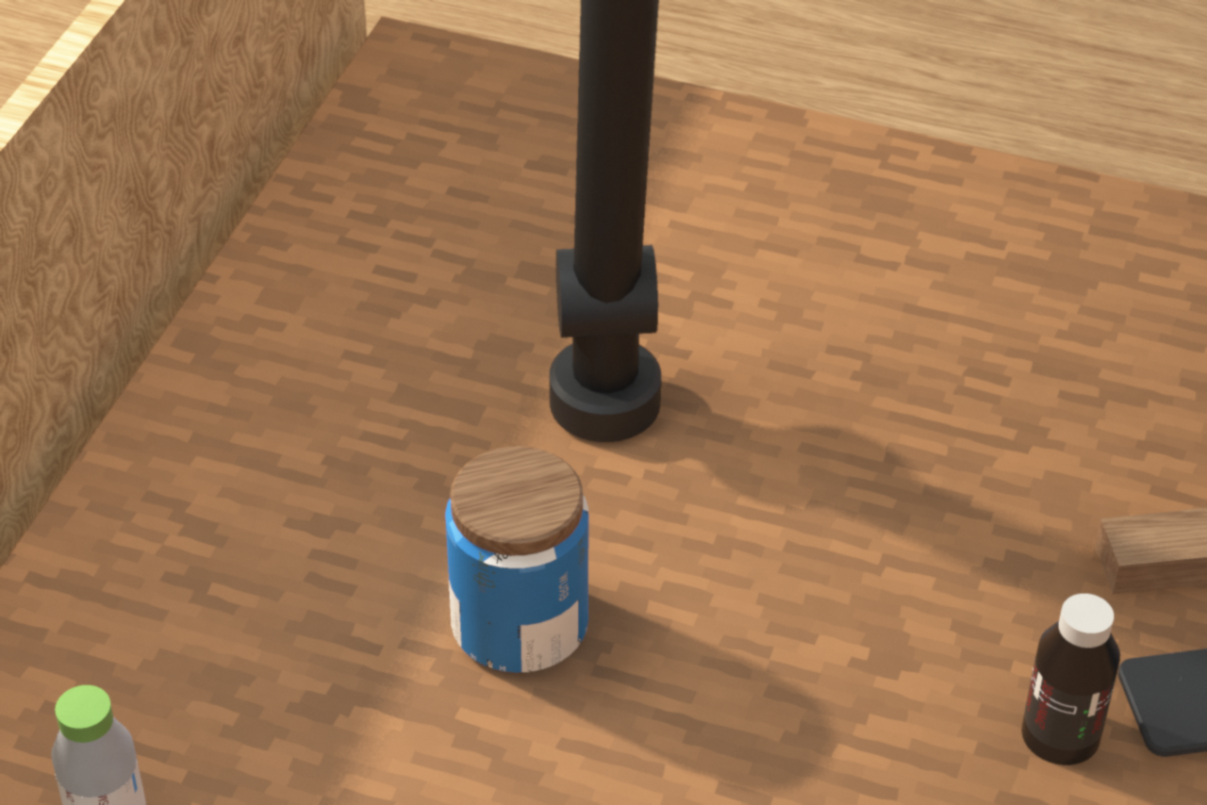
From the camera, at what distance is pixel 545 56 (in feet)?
6.610

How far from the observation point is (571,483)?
4.955 feet

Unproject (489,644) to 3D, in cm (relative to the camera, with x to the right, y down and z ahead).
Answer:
(-7.0, 14.9, 154.4)

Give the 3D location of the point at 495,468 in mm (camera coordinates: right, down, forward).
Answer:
(-65, 40, 1518)

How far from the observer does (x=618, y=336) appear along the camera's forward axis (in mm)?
1657

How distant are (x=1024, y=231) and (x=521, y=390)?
0.409 m

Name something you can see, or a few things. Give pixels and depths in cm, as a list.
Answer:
- jar (518, 559): 148.8 cm

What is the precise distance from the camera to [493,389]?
68.63 inches

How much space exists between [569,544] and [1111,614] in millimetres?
321

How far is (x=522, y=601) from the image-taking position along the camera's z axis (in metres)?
1.510

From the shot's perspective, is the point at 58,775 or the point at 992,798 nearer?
the point at 58,775

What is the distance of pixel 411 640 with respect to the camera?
158.3 cm

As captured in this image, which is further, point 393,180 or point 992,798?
point 393,180

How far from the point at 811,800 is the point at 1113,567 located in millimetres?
266

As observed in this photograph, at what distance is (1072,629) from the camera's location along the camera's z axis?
144.7 centimetres

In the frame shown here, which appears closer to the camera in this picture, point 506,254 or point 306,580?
point 306,580

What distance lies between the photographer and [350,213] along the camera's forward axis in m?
1.875

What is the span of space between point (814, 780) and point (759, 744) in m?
0.042
